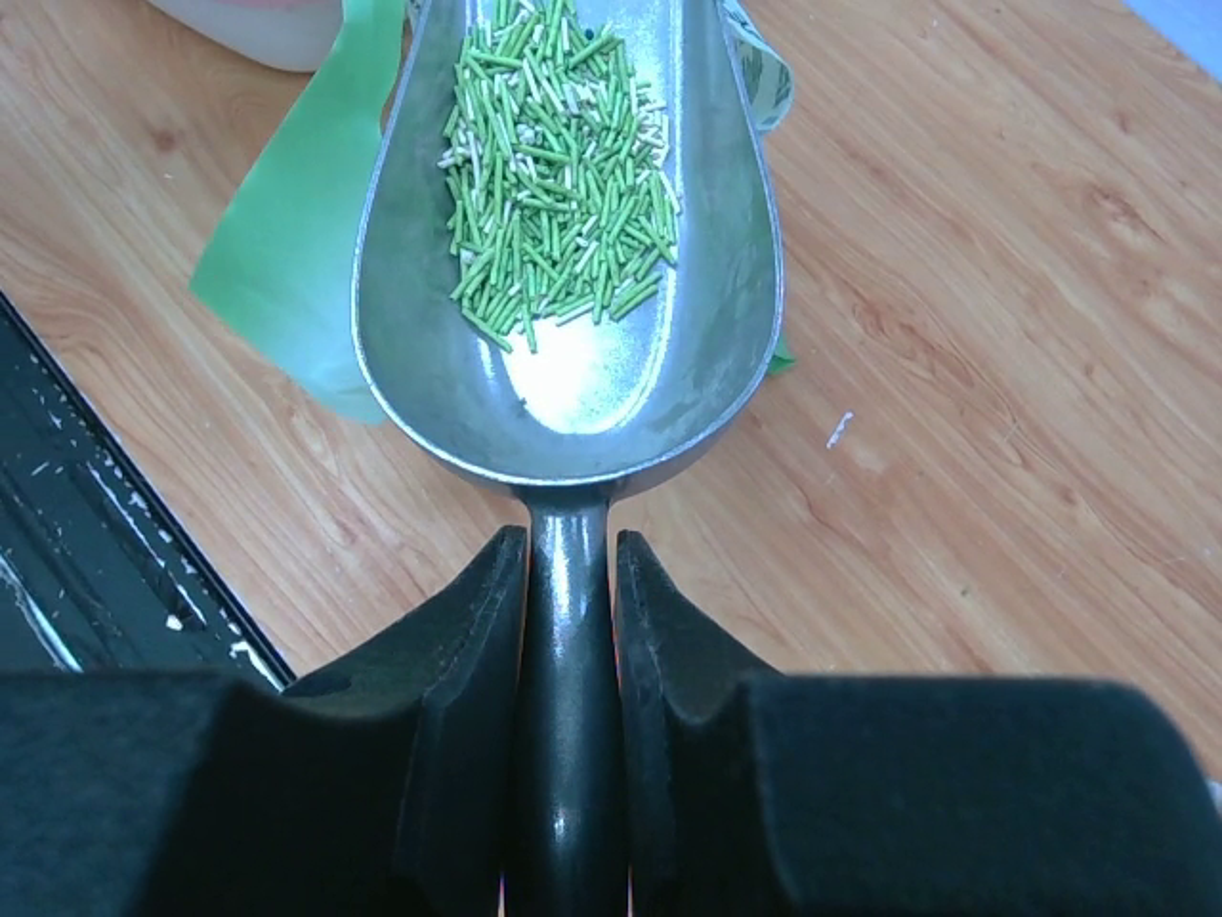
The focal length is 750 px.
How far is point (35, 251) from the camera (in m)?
0.394
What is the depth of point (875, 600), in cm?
38.5
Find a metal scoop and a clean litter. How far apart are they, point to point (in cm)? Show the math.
Metal scoop: at (573, 363), depth ~ 15.9 cm
Clean litter: at (558, 172), depth ~ 16.8 cm
Offset across the image ~ 4.5 cm
Depth offset = 16.8 - 15.9 = 0.9 cm
Total distance = sqrt(offset across the image**2 + depth offset**2) = sqrt(4.5**2 + 0.9**2) = 4.6 cm
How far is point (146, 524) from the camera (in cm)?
35.9
